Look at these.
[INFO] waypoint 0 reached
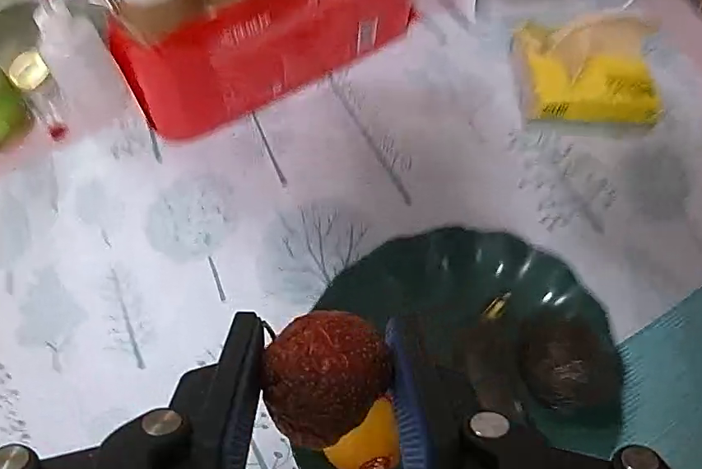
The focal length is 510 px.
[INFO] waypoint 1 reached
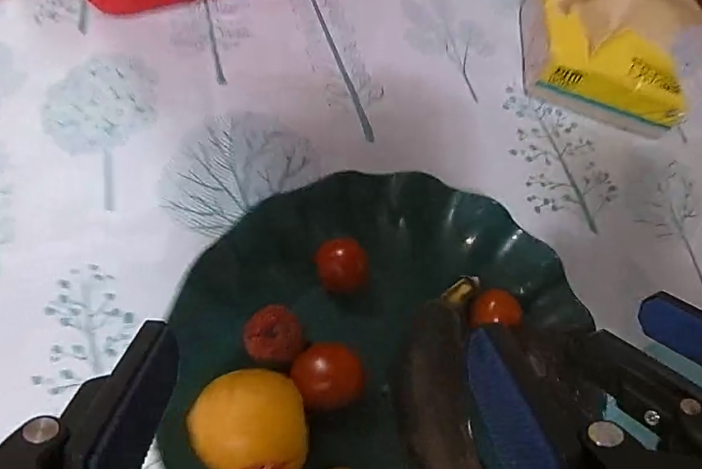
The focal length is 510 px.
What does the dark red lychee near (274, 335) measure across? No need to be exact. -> 29 millimetres
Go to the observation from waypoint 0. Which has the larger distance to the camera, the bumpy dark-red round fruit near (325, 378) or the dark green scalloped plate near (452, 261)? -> The more distant is the dark green scalloped plate.
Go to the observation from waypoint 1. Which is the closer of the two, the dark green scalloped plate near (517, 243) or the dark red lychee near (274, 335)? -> It's the dark red lychee.
